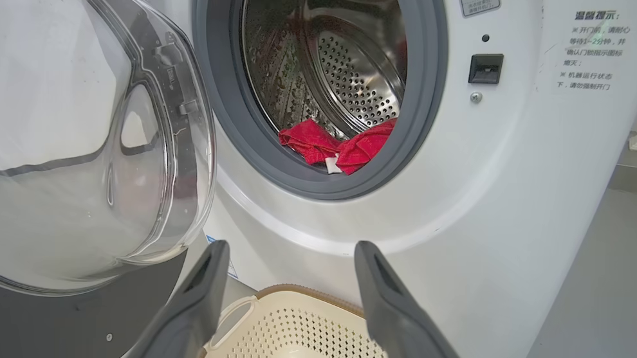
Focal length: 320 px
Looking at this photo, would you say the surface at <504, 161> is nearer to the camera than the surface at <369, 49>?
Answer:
Yep.
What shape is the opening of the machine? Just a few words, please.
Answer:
Round, like a circle
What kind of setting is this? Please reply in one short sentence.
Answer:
It's a laundry spot, right in front of a white front-loading washing machine.
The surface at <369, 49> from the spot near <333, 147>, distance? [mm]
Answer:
~326mm.
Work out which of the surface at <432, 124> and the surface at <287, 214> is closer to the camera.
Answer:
The surface at <432, 124>.
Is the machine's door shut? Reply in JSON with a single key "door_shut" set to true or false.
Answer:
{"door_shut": false}
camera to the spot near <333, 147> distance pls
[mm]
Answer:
~485mm.
